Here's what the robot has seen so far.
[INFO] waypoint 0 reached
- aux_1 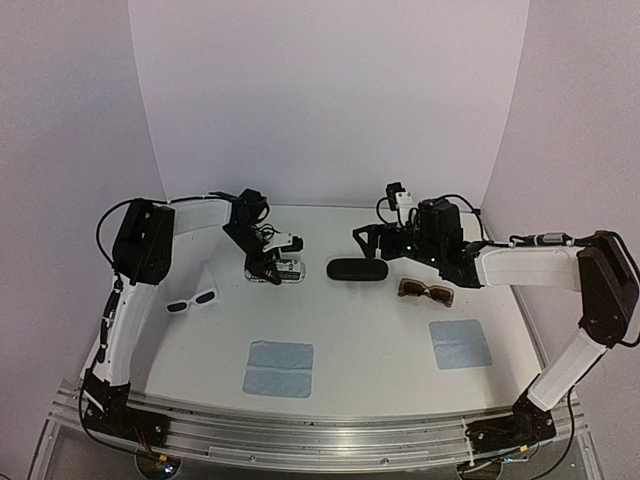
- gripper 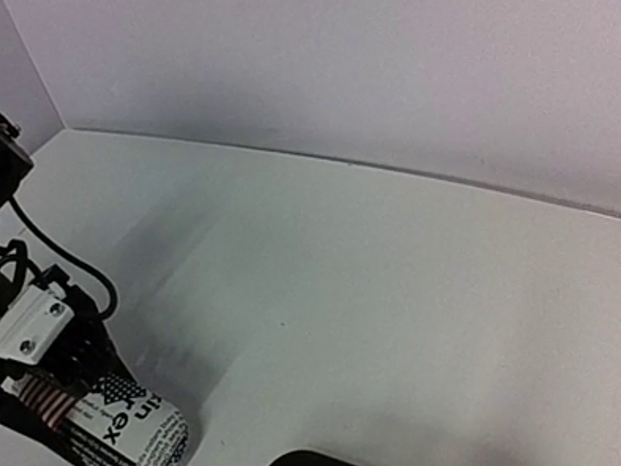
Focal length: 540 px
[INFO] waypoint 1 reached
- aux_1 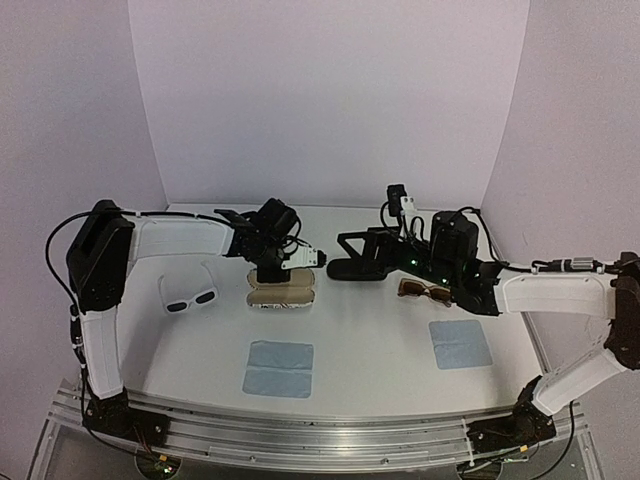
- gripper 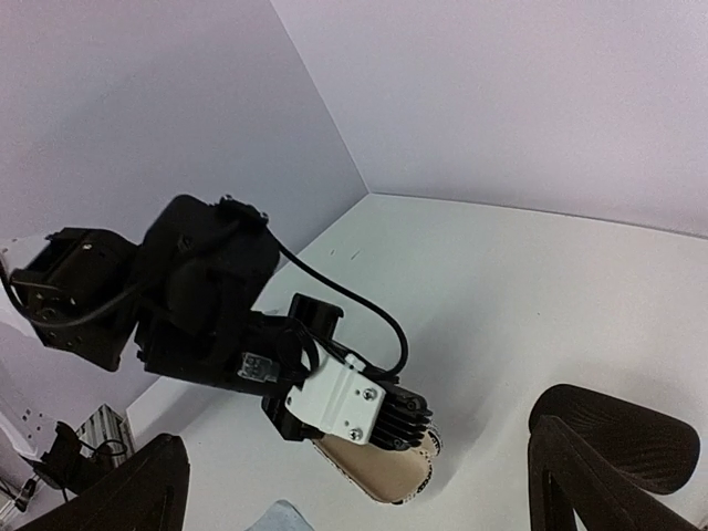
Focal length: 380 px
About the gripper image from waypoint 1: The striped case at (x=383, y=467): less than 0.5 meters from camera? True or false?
True.
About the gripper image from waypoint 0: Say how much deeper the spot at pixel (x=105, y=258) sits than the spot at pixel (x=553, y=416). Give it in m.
The gap is 0.194 meters.
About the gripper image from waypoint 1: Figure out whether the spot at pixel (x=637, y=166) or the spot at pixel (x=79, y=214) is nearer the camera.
The spot at pixel (x=637, y=166), I think.
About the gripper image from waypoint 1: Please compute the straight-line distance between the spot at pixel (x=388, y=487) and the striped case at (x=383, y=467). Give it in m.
About 0.018 meters apart.
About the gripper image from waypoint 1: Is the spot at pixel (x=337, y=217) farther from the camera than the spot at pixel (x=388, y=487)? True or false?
True.
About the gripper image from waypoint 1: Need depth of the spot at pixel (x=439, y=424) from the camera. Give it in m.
0.359 meters, roughly.
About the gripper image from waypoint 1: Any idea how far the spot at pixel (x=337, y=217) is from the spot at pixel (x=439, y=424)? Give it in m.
Estimated: 0.604 meters.
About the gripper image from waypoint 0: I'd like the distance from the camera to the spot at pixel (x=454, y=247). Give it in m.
Looks like 0.419 meters.
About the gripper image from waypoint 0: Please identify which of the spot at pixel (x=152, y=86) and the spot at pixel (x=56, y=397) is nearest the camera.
It looks like the spot at pixel (x=56, y=397) is nearer.
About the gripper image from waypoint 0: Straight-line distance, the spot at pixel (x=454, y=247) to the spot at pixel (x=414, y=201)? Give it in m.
0.067 meters
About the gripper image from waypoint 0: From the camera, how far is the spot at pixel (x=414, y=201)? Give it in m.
I'd say 0.469 meters.
